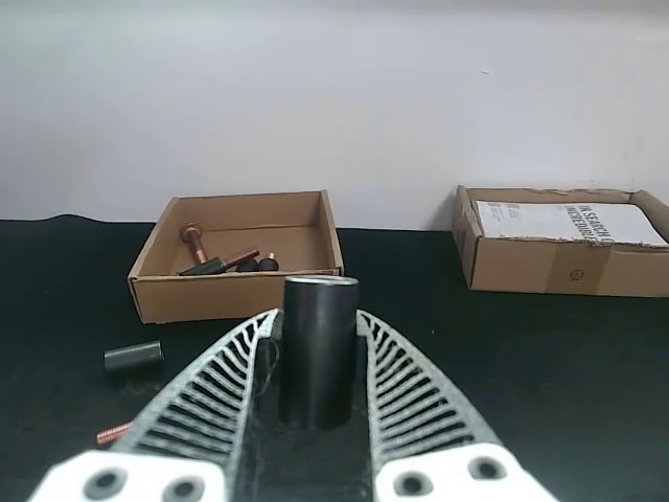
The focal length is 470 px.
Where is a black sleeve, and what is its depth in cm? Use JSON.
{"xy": [319, 357], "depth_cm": 11.9}
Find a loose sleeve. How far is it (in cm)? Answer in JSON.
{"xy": [134, 357], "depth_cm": 32.0}
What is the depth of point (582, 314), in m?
0.366
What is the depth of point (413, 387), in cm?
10.0
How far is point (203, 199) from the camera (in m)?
0.475
